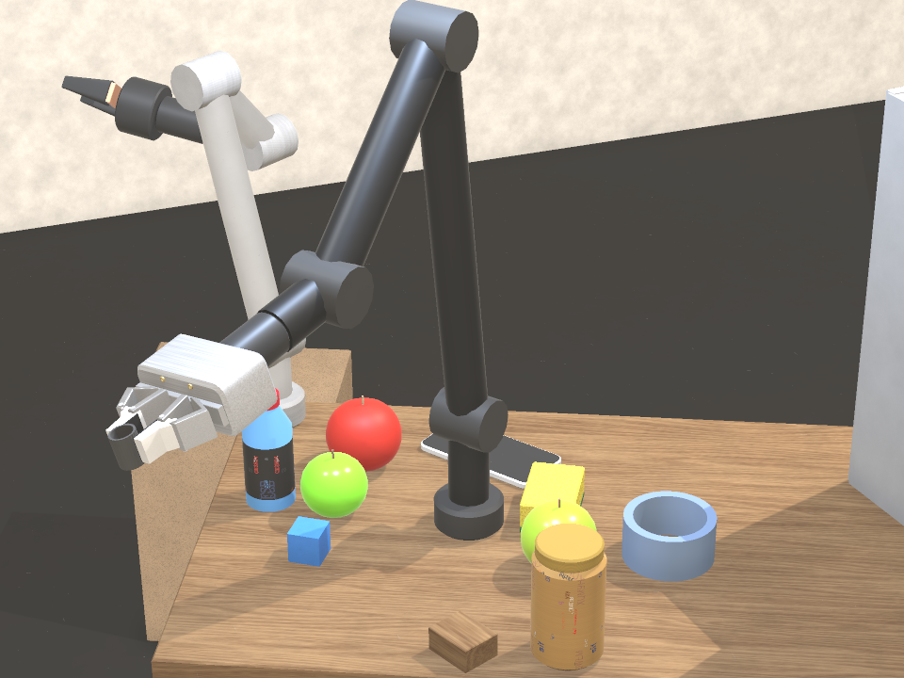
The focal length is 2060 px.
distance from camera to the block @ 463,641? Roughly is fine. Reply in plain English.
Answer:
I'd estimate 2.0 m.
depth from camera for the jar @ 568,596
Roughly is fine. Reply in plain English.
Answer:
I'd estimate 1.9 m.
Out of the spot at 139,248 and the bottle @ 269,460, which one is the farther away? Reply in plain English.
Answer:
It would be the spot at 139,248.
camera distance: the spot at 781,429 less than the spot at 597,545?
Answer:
No
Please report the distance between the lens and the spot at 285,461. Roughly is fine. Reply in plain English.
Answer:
Around 2.2 m.
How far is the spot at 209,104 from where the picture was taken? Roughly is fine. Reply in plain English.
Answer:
2.2 m or so.
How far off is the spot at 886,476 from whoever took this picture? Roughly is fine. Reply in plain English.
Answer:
Its depth is about 2.2 m.
